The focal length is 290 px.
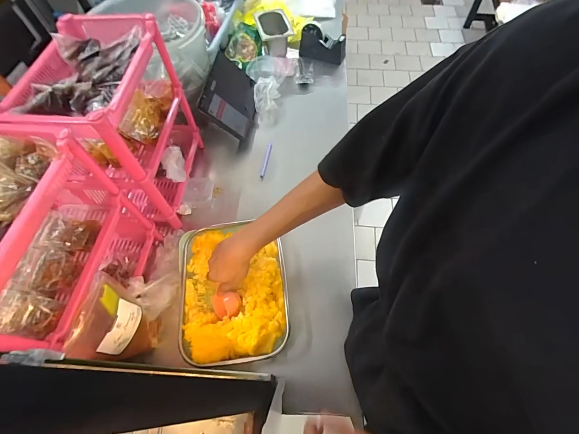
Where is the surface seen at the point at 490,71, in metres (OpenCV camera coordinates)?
(0.147, -0.107, 0.214)

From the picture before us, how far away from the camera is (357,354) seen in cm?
50.3

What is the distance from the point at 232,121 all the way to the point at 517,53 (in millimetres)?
722

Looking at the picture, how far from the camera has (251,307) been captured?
1.911 ft

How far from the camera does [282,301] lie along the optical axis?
605 millimetres

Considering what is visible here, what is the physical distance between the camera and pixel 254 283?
23.45 inches

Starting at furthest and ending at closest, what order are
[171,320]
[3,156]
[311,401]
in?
[171,320]
[311,401]
[3,156]

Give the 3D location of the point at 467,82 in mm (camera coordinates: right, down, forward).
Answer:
(142, -107, 233)

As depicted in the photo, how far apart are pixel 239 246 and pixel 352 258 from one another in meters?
0.325

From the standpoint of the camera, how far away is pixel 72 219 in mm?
556

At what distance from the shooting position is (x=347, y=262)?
0.719m

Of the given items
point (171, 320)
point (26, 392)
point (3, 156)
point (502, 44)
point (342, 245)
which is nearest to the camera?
point (26, 392)

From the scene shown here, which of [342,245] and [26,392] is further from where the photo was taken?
[342,245]

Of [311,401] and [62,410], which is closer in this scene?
[62,410]

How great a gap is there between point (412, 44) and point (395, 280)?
2.646 meters

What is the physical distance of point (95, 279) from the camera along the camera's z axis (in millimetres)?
480

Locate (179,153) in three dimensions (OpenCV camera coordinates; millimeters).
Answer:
(-249, -143, 661)

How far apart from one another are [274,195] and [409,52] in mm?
2097

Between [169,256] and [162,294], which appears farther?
[169,256]

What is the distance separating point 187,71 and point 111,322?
619mm

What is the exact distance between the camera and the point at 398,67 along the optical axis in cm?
223.9

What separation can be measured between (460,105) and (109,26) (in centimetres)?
69.1

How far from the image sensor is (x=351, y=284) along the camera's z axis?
2.353 ft
